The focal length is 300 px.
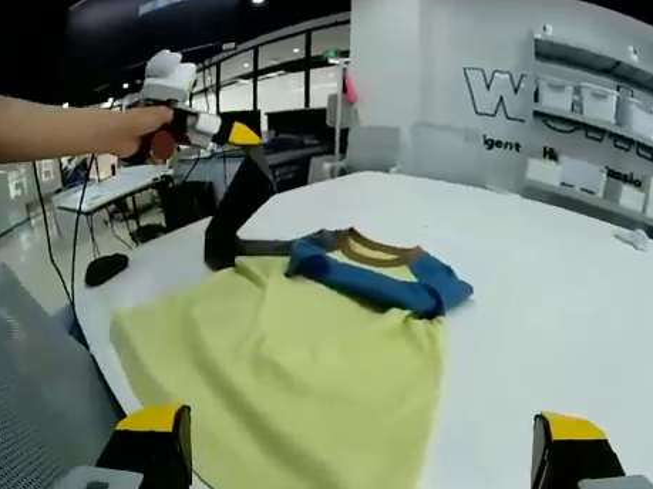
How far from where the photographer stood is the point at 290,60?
12.025 feet

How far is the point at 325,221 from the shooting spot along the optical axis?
0.650 m

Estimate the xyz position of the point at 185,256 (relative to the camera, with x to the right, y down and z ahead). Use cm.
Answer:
(-25.7, 1.7, 50.6)

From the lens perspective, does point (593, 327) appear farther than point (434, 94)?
No

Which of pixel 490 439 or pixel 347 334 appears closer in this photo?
pixel 490 439

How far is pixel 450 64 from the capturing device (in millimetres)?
2234

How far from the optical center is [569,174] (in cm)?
164.5

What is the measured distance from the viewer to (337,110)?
2.592 meters

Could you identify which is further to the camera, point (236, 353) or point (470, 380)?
point (236, 353)

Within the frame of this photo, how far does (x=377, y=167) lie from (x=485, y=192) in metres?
1.653

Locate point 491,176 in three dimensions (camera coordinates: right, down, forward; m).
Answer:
(1.444, -0.637, 2.347)

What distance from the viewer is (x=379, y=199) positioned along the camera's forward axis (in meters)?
0.813

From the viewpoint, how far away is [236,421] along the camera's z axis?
0.648 ft

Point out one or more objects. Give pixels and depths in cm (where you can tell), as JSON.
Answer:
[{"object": "dark sleeve", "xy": [232, 212], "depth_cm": 42.8}, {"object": "table", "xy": [622, 333]}, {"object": "blue sleeve", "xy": [377, 279], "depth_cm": 36.6}, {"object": "shirt", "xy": [295, 390], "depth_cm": 22.8}]

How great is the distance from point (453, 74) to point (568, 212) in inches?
81.61

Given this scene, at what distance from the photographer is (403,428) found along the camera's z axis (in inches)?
7.42

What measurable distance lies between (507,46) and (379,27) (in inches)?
46.03

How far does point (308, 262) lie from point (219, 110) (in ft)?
17.443
